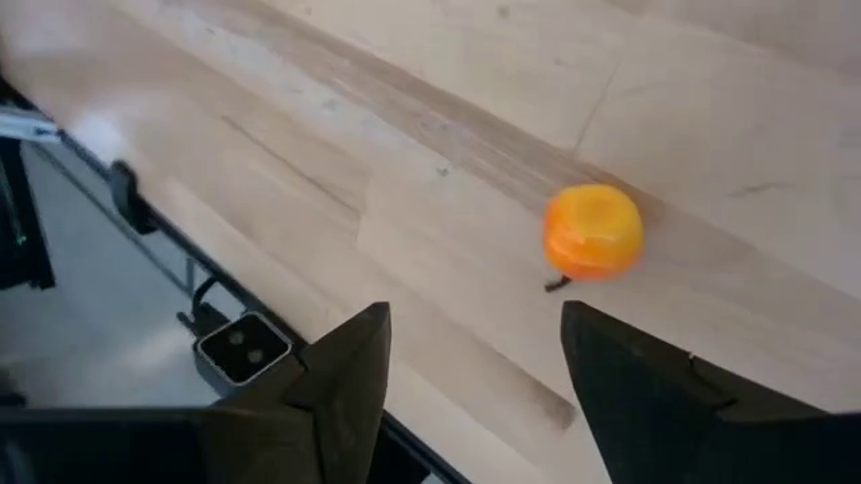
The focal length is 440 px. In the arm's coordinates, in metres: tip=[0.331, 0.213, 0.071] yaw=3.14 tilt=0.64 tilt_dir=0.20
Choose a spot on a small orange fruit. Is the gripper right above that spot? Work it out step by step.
Small orange fruit: at (593, 231)
Spot straight below the gripper: (545, 255)
Gap right in the image ~ 0.014 m
Gap up in the image ~ 0.011 m
Image right, in the arm's axes = (cos(yaw), sin(yaw)) = (cos(3.14), sin(3.14)) = (-1.000, 0.002)
Image up, in the arm's axes = (-sin(yaw), cos(yaw)) = (-0.002, -1.000)
Move = gap right * image right + gap up * image up = 0.014 * (-1.000, 0.002) + 0.011 * (-0.002, -1.000) = (-0.014, -0.011) m
New position = tip + move = (0.331, 0.213) + (-0.014, -0.011) = (0.317, 0.202) m
Length of the move = sqrt((-0.014)**2 + (-0.011)**2) = 0.018 m
Lined up (within 0.02 m)? 0.018 < 0.02, so yes
